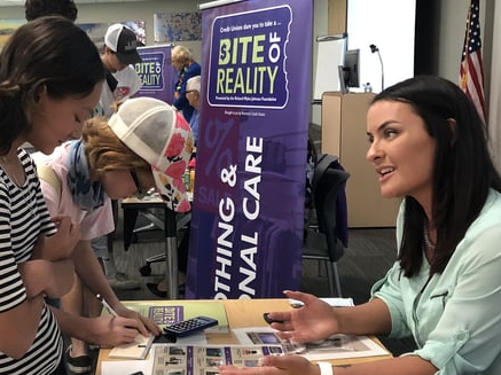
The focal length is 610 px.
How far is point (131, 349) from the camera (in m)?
1.363
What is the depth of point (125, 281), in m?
4.156
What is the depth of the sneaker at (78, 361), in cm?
288.7
